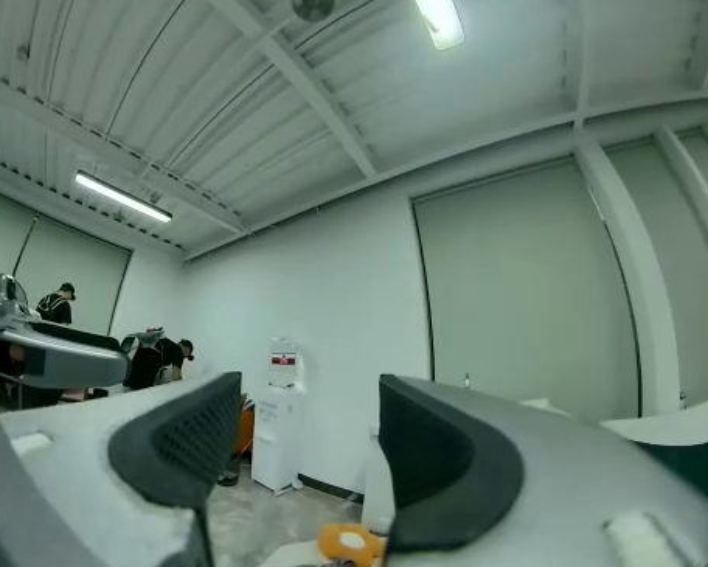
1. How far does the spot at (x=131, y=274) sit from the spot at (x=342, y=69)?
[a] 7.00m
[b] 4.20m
[b]
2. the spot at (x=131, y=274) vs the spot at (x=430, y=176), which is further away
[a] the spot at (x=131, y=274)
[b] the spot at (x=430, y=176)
[a]
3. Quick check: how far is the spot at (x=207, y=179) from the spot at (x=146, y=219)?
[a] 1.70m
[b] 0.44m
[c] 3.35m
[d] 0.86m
[a]
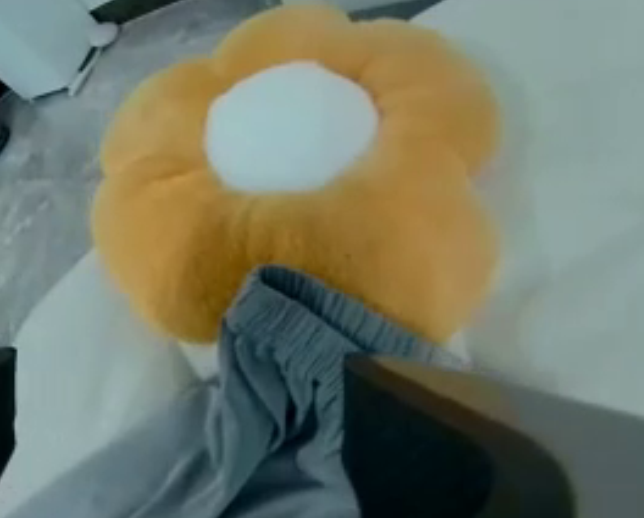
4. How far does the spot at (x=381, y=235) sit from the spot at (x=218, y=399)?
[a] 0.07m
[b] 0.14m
[b]
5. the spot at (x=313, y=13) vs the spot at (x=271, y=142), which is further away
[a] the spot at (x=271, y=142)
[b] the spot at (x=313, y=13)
[b]
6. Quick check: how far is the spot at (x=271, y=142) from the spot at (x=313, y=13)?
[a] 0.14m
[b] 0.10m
[a]
